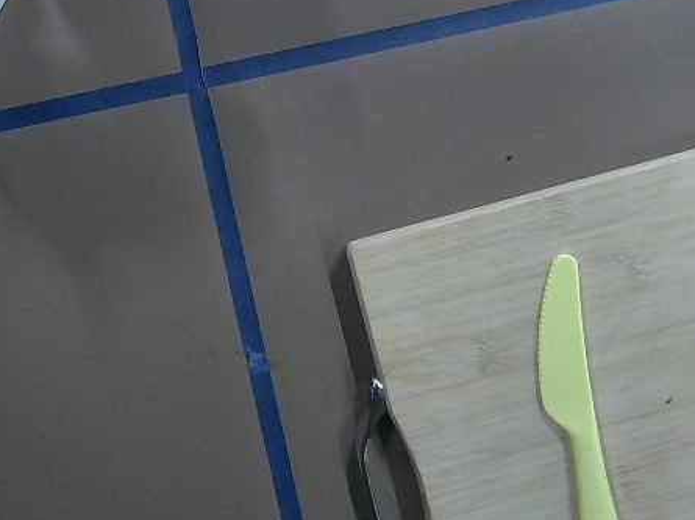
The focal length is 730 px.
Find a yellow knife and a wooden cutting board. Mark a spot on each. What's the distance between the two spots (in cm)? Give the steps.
Yellow knife: pixel (564, 383), depth ~ 32.9 cm
Wooden cutting board: pixel (450, 286), depth ~ 33.0 cm
Offset across the image ~ 6.8 cm
Depth offset = 33.0 - 32.9 = 0.1 cm
Straight-line distance = sqrt(offset across the image**2 + depth offset**2) = sqrt(6.8**2 + 0.1**2) = 6.8 cm
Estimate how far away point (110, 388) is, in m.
0.338
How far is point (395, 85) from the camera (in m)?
0.342
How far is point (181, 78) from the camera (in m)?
0.339
